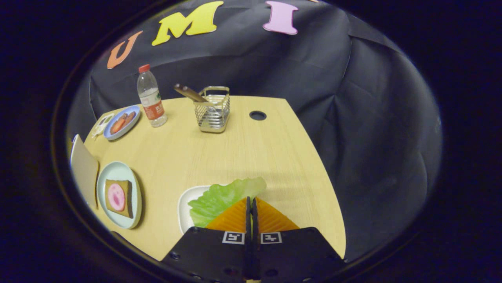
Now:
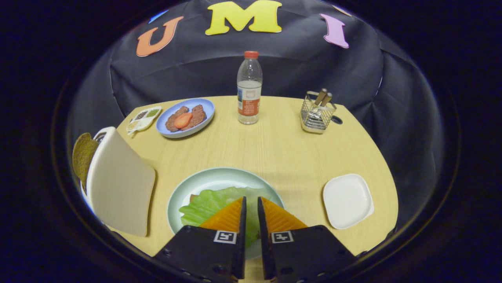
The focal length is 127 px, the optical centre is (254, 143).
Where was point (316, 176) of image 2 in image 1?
[181, 181]
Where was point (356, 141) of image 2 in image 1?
[277, 141]
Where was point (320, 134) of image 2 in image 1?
[218, 133]
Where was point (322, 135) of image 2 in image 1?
[221, 134]
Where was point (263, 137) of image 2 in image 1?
[156, 139]
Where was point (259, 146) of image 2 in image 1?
[149, 147]
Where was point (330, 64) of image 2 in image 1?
[274, 55]
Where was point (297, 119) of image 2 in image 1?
[200, 118]
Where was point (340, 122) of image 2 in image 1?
[264, 117]
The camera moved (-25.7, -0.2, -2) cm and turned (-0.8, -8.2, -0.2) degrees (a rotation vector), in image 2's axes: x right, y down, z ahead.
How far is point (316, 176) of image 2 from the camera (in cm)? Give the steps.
Match in image 1: (181, 181)
Lens distortion: too large to triangulate
Depth ≈ 25.6 cm
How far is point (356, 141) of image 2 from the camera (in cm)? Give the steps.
Match in image 1: (277, 141)
Lens distortion: too large to triangulate
Depth ≈ 34.4 cm
